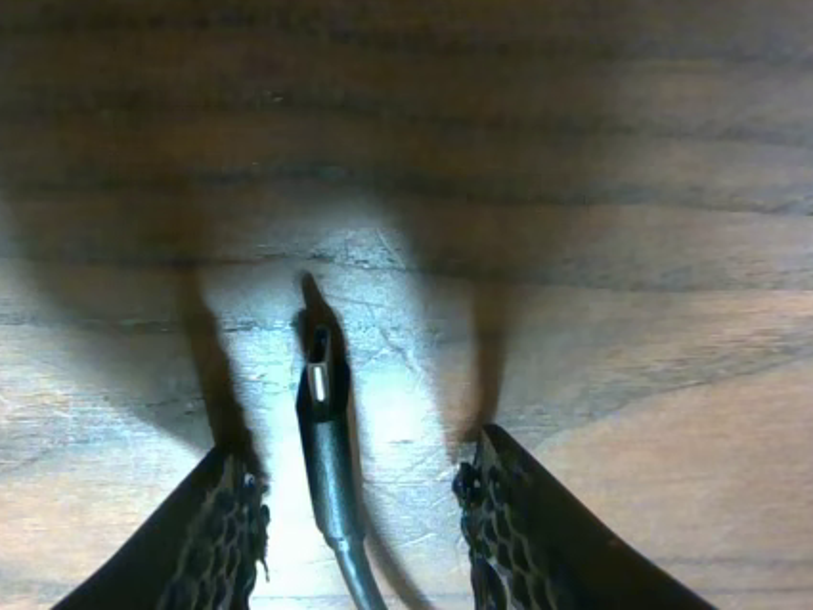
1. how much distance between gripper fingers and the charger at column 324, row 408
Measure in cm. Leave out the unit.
1.7
